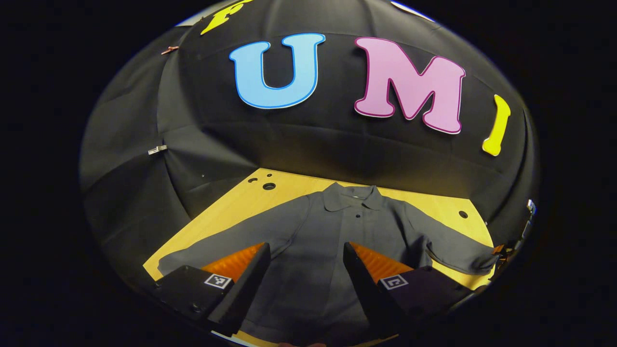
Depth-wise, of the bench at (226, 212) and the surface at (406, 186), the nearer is the bench at (226, 212).
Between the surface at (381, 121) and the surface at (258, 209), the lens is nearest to the surface at (381, 121).
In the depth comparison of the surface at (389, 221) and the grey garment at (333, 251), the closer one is the grey garment at (333, 251).
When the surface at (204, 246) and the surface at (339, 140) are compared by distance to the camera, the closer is the surface at (204, 246).
